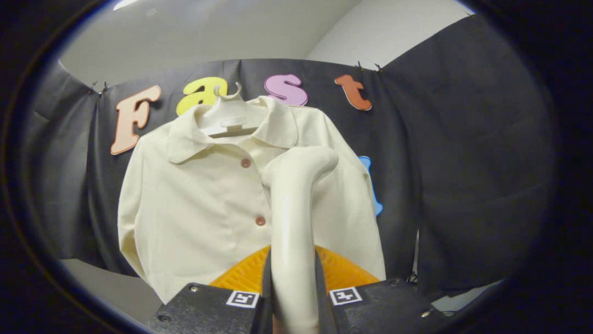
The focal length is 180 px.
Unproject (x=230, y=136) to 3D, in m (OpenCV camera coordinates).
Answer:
(-0.115, -0.061, 0.296)

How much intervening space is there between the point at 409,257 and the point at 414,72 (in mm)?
1205

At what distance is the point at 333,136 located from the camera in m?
0.352

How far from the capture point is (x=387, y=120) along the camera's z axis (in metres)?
0.821

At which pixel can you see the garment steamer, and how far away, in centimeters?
(295, 237), 11.4 centimeters

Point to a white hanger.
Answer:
[227,111]

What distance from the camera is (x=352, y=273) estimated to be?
0.088 metres

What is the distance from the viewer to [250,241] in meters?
0.232

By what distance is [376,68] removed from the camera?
1146 millimetres

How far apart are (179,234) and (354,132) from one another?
2.574ft

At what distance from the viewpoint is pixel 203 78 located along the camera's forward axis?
2.181 ft

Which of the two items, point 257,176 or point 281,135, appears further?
point 281,135

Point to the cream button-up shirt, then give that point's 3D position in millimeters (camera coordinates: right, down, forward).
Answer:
[197, 204], at (-144, 63, 228)

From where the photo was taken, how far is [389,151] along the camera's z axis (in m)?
0.761

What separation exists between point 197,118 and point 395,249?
2.916ft

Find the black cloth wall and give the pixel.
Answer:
[467,155]

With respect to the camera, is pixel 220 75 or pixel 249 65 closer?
pixel 220 75

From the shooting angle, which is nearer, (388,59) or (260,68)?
(260,68)

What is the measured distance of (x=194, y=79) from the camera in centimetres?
65.6

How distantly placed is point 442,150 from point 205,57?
8.011 ft

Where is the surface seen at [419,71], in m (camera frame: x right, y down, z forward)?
(0.746, -0.661, 0.753)
